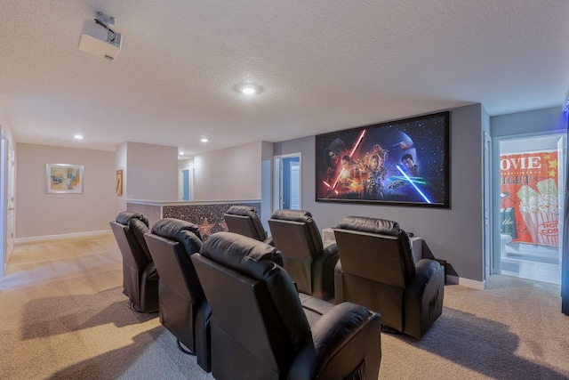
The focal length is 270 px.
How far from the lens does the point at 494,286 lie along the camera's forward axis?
3.67 metres

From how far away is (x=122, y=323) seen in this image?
2.59 metres

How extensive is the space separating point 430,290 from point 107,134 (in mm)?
6188

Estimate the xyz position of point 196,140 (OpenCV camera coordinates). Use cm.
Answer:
(-206, -116, 630)

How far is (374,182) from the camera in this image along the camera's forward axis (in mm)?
4691

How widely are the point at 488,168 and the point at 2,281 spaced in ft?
23.3

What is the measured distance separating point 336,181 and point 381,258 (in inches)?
121

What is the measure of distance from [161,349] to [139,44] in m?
2.44

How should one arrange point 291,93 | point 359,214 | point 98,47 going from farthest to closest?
1. point 359,214
2. point 291,93
3. point 98,47

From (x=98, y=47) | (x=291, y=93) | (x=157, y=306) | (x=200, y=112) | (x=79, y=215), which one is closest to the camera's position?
(x=98, y=47)

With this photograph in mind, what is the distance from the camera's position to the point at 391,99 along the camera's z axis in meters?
3.44

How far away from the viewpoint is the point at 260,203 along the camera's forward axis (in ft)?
20.5

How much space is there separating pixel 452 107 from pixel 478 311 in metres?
2.60

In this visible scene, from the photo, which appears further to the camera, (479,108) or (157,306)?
(479,108)

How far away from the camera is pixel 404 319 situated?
2311mm

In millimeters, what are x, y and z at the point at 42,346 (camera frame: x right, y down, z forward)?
(-1983, 1281, 2211)

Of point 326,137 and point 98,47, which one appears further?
point 326,137

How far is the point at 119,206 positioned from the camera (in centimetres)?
696

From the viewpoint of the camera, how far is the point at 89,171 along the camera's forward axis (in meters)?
7.55

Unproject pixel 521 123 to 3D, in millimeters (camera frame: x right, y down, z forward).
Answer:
(3425, -964, 3904)

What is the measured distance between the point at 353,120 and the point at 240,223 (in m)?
2.54

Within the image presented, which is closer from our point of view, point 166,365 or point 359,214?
point 166,365

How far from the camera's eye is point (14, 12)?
1.75m
